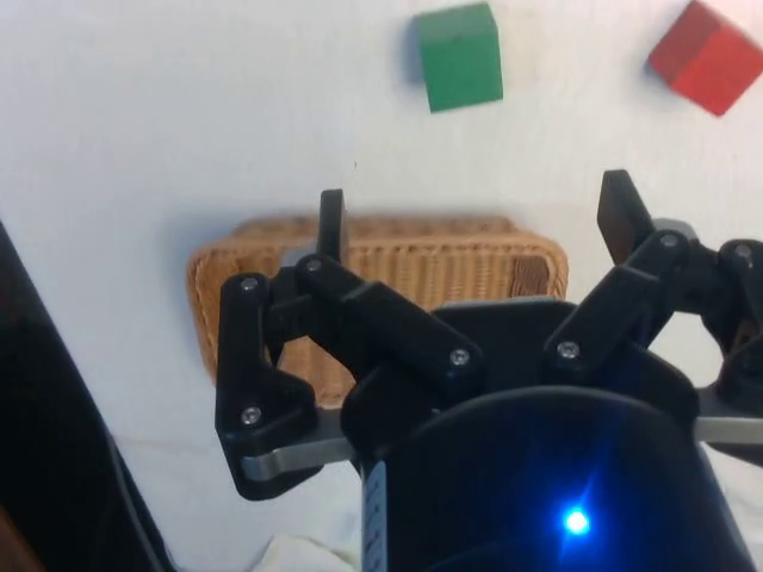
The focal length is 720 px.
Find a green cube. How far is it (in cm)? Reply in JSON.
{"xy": [460, 57], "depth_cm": 47.1}
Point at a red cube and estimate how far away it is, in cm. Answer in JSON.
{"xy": [711, 57], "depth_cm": 47.3}
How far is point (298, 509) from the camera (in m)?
0.870
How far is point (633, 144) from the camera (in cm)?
56.9
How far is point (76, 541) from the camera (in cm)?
129.0
